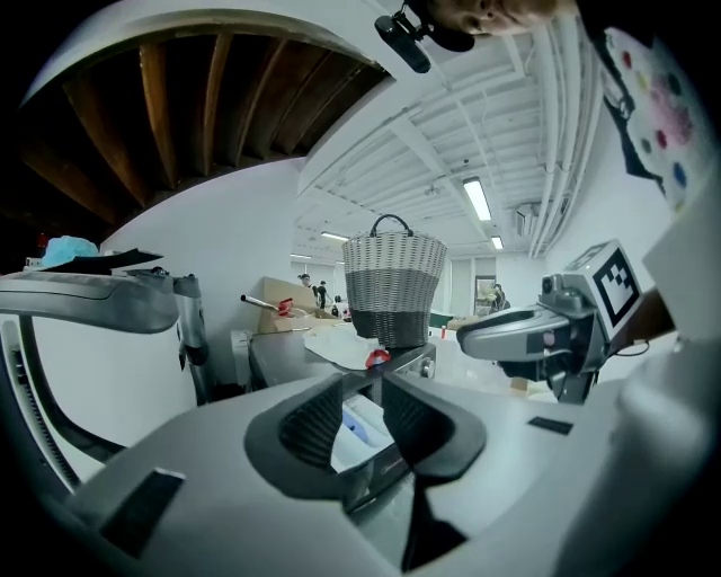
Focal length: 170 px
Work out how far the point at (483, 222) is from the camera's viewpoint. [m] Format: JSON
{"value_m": 2.98}
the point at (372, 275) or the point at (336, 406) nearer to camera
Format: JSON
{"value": "point at (336, 406)"}
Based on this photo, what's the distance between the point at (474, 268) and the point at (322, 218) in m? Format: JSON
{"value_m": 4.77}
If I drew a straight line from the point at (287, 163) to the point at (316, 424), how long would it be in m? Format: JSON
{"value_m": 2.16}
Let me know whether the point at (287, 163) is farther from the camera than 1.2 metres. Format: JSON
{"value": true}
